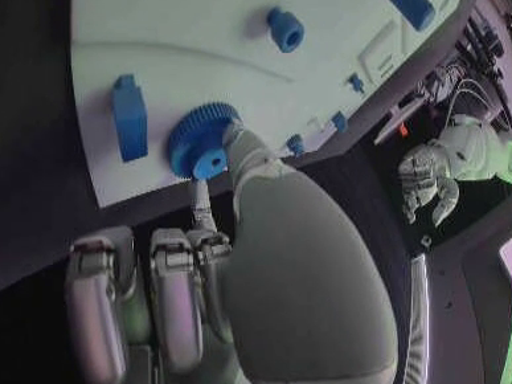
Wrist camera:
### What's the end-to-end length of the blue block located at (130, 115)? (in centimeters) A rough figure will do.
3 cm

